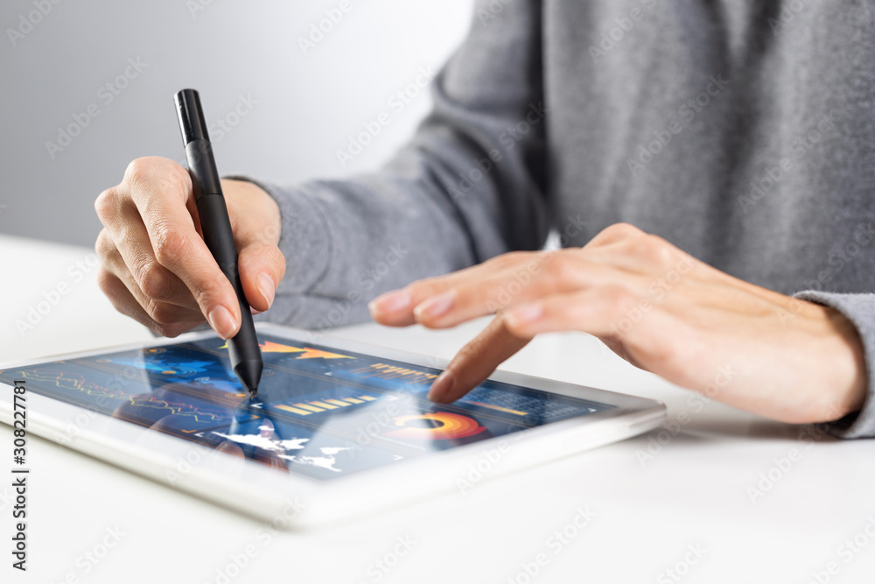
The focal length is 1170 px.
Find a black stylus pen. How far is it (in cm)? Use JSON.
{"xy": [218, 231], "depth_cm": 54.0}
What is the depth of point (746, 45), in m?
0.755
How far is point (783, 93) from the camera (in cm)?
73.7
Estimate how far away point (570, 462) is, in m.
0.452
